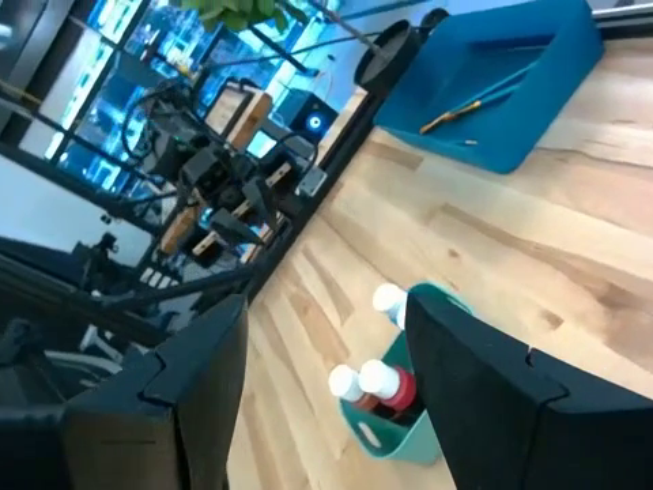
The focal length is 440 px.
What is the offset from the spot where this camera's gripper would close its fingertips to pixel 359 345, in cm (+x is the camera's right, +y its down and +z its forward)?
(3.8, 10.7, 44.7)

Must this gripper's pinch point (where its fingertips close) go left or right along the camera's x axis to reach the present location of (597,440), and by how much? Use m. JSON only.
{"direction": "right", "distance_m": 0.029}

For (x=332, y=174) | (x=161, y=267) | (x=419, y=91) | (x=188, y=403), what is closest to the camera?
(x=188, y=403)

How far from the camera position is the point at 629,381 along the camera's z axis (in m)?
0.321

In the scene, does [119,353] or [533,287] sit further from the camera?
[119,353]

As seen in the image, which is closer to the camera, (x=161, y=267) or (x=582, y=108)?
(x=582, y=108)

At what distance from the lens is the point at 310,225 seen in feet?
2.713

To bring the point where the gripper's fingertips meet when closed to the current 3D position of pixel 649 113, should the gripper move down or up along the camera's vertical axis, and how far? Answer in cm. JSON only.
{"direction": "up", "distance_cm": 13.3}

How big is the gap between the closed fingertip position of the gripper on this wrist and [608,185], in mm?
389

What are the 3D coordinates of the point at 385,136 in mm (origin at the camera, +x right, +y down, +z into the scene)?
(100, -186, 767)

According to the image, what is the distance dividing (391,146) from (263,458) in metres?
0.510

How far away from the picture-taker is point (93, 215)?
239.6cm

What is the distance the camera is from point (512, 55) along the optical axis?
591 millimetres

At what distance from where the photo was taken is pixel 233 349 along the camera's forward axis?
0.278ft

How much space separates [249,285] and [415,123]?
0.427 meters

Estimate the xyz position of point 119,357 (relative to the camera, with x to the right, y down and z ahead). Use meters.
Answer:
(-1.190, 0.643, 2.455)

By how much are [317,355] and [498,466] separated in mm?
556

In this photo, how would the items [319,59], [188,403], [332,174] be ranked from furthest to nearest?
[319,59] > [332,174] > [188,403]

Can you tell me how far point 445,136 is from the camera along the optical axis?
62.8cm

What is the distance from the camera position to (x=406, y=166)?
2.204 feet

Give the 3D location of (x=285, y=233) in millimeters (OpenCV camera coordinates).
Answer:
(-82, -23, 857)

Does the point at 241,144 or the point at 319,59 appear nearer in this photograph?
the point at 241,144

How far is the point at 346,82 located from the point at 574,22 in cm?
319.8

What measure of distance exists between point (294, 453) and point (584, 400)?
21.77 inches

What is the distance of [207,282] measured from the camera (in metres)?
0.825

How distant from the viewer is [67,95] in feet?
13.566

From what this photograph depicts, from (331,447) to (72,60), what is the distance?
4.751 meters
